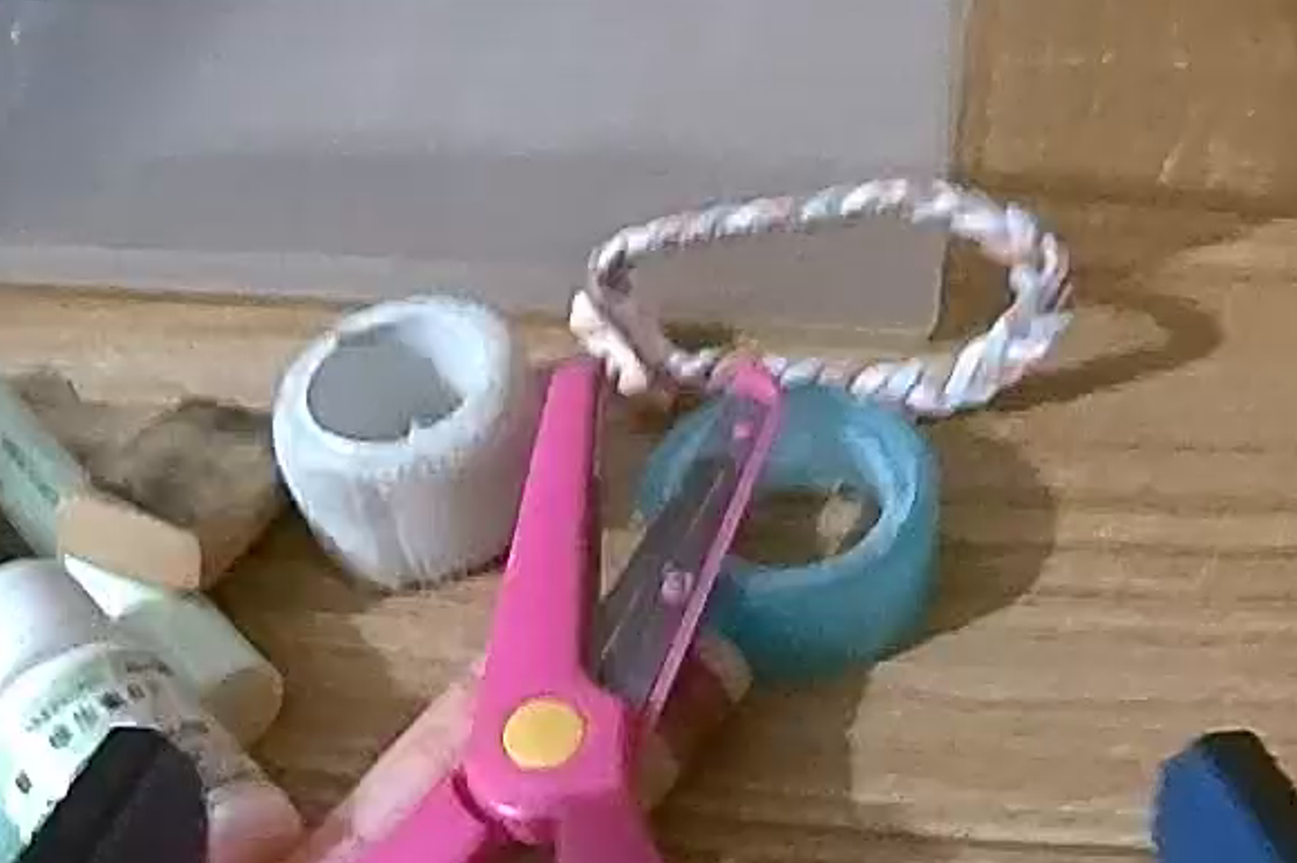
Question: Ranked by vertical place in the image, with rank 1 nearest the top edge, which of the white bottle at <77, 676> or the white tape roll has the lower-numbered rank?
[a] the white bottle [b] the white tape roll
Answer: b

Question: If this photo were printed on clear film and viewed from the back, would the white tape roll be on the right or left of the white bottle at <77, 676>?
[a] right [b] left
Answer: b

Question: Suppose the white bottle at <77, 676> stays put and the white tape roll gets nudged toward it. Seen from the camera, does the white tape roll slide left or right?
[a] right [b] left
Answer: b

